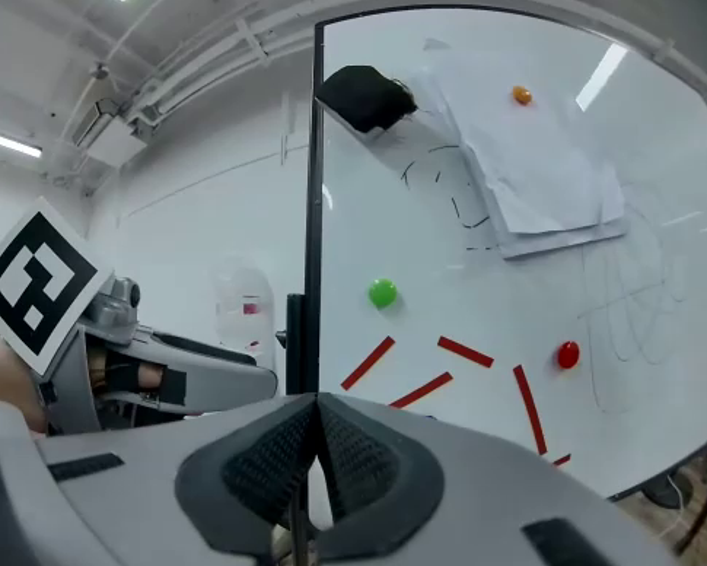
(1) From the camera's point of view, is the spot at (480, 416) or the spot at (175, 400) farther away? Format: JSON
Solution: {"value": "spot at (480, 416)"}
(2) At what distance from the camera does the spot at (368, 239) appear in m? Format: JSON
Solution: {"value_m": 0.250}
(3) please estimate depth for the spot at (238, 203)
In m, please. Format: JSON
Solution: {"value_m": 1.410}
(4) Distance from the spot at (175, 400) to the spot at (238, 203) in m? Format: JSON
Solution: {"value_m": 1.646}
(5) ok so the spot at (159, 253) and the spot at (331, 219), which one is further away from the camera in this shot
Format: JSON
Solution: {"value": "spot at (159, 253)"}
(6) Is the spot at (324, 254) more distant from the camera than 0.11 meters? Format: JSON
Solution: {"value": true}
